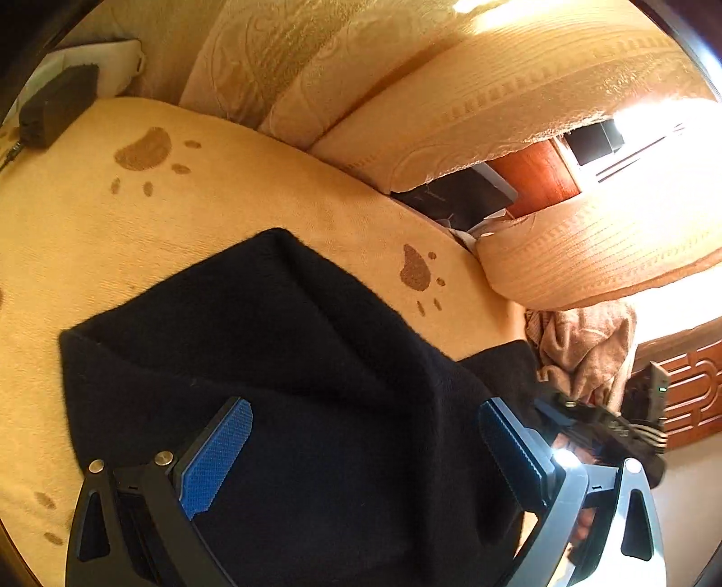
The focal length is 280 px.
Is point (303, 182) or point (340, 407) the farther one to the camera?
point (303, 182)

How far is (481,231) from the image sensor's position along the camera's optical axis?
26.1 cm

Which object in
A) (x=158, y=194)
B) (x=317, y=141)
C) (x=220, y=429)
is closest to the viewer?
(x=220, y=429)

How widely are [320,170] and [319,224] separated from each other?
5.1cm

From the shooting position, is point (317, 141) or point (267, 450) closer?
point (267, 450)

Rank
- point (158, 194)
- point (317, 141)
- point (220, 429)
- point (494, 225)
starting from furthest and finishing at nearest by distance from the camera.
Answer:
point (494, 225), point (317, 141), point (158, 194), point (220, 429)

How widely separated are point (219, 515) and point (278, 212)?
0.176m

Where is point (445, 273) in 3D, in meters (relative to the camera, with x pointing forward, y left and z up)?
(0.247, -0.076, 0.038)

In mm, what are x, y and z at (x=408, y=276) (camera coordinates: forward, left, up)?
(219, -35, 31)

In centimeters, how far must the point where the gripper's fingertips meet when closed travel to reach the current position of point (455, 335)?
13.5

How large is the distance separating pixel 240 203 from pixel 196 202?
0.030 m

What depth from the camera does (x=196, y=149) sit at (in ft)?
0.461

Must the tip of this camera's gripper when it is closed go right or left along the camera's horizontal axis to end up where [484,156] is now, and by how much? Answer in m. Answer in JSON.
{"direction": "right", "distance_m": 0.075}

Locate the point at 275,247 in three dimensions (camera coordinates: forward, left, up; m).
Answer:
(0.140, 0.047, 0.036)

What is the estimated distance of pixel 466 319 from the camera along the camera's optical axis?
0.828ft

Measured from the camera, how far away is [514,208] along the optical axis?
23.0 cm

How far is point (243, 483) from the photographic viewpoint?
0.307 feet

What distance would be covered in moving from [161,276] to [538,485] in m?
0.182

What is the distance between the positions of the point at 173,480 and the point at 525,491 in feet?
0.337

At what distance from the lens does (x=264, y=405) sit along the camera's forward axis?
113mm

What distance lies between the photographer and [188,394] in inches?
3.83

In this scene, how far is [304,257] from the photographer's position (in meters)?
0.142

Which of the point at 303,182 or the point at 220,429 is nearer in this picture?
the point at 220,429

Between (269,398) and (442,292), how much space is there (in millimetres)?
178

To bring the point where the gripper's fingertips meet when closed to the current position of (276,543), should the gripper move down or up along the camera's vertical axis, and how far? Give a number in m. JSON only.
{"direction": "down", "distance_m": 0.066}

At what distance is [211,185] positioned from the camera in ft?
0.473

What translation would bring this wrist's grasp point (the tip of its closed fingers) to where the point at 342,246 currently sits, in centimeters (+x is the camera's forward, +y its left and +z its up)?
(6.1, 1.5, 8.3)
